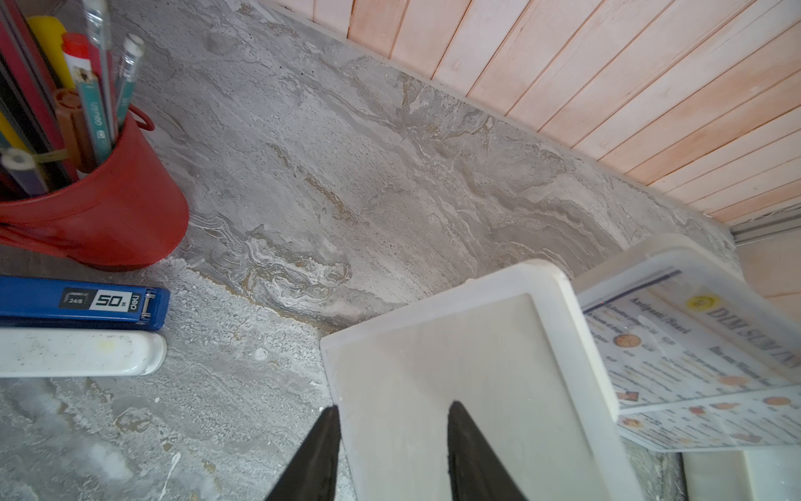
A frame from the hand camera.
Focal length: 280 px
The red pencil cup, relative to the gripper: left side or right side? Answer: The red pencil cup? left.
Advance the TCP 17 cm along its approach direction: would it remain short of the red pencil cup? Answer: no
